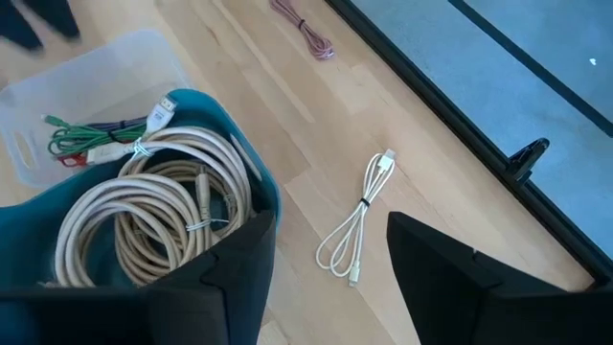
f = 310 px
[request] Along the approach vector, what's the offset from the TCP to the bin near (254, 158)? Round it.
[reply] 19 centimetres
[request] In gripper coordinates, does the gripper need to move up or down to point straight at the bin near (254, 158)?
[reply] Down
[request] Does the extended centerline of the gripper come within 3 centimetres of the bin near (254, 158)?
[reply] No
